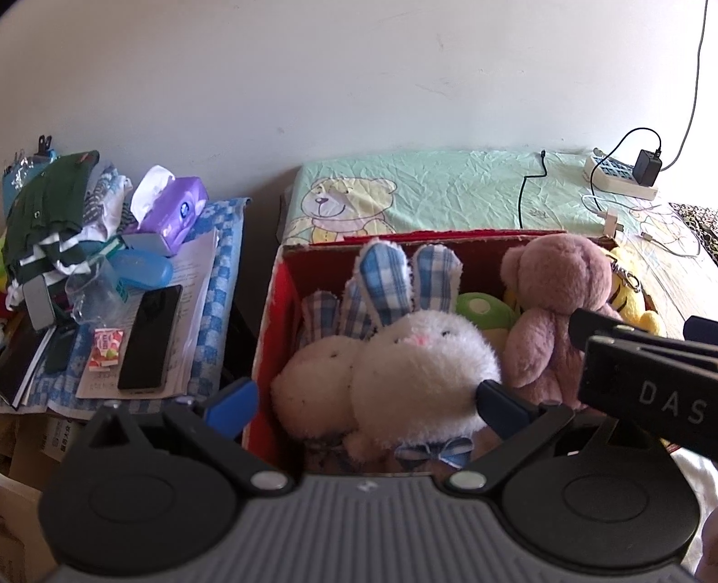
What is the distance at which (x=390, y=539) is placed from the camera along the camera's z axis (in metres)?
0.043

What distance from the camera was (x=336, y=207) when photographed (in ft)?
1.630

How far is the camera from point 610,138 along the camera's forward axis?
554 mm

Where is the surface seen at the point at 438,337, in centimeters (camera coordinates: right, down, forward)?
(3.7, 2.1, 15.3)

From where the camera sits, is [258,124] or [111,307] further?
[258,124]

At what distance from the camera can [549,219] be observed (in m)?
0.447

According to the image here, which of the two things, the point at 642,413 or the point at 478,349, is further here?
the point at 478,349

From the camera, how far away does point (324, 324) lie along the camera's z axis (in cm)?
24.2

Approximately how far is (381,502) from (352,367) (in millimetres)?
118

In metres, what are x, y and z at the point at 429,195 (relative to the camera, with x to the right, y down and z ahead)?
(0.107, -0.148, 0.500)

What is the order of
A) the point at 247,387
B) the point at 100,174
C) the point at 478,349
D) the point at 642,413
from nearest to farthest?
1. the point at 642,413
2. the point at 247,387
3. the point at 478,349
4. the point at 100,174

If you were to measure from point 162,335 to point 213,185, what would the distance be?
37.6 cm

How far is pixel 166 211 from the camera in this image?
464 mm

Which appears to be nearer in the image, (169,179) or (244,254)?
(169,179)

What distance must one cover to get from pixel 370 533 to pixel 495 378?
0.385ft

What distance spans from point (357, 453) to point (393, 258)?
0.108 m

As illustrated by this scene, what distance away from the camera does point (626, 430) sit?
6.3 centimetres

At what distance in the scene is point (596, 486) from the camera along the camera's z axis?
0.152 feet

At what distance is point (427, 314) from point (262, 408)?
0.106 meters

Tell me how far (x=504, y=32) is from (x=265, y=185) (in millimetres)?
543

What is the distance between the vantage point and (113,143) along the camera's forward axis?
1.664 ft

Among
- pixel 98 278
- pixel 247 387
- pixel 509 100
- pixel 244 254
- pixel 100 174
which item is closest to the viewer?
pixel 247 387

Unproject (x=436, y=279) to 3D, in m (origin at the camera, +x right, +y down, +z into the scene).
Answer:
(0.044, -0.007, 0.189)
